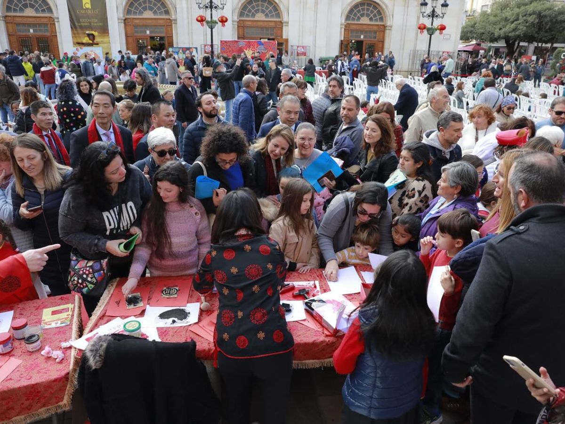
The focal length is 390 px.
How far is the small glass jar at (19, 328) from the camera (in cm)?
222.7
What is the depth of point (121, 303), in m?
2.592
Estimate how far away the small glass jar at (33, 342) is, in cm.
216.4
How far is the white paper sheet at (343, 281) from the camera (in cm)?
288.1
